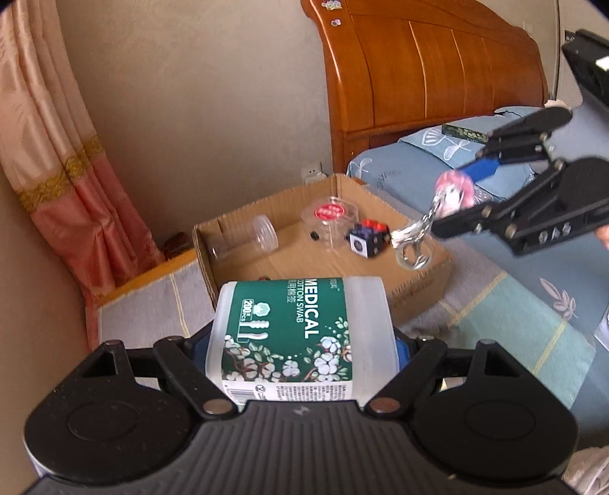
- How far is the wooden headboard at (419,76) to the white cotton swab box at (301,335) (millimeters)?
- roughly 1048 millimeters
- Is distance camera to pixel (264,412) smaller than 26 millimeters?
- No.
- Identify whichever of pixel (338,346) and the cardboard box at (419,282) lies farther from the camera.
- The cardboard box at (419,282) is the farther one.
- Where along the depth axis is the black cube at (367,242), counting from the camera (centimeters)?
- Looks like 35.7 centimeters.
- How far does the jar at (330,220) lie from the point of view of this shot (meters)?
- Depth: 0.389 meters.
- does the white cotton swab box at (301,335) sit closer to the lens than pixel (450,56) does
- Yes.
